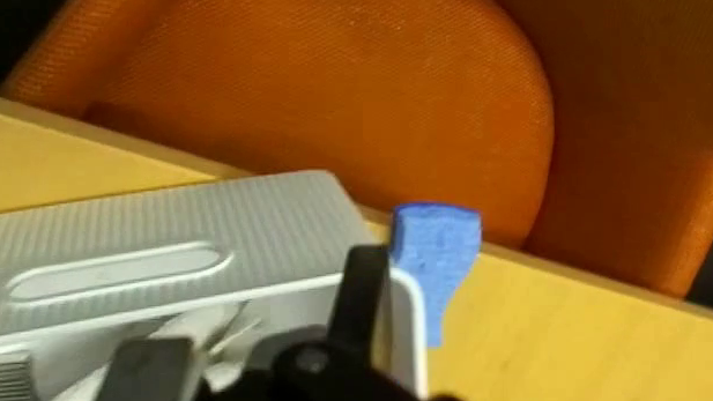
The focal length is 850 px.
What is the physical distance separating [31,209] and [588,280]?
40.4 centimetres

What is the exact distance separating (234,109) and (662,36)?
41.1 cm

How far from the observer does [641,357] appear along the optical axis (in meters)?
0.707

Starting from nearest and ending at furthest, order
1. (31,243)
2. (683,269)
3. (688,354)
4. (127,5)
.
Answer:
(31,243) → (127,5) → (688,354) → (683,269)

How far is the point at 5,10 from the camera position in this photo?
1.241 metres

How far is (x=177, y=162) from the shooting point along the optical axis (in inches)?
21.33

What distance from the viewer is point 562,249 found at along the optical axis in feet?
3.102

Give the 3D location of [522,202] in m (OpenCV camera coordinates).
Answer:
(0.194, 0.003, 0.972)

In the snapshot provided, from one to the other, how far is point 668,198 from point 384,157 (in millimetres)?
298

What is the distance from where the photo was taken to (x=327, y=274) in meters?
0.415

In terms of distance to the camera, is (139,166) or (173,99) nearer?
(139,166)

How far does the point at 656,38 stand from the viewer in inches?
27.67

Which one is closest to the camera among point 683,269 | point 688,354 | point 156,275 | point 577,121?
point 156,275

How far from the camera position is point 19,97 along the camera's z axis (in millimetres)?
644

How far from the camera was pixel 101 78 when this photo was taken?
68.5 cm

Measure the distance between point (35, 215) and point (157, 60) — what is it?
1.067 feet

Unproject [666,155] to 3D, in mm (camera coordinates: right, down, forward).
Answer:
(304, -44, 802)

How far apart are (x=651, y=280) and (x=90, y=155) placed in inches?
21.55

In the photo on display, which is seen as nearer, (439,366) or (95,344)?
(95,344)

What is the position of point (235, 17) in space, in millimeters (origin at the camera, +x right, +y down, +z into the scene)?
(-111, -170, 809)

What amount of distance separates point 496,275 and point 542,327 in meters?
0.070

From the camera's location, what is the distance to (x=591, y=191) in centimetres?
90.0

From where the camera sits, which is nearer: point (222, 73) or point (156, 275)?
point (156, 275)
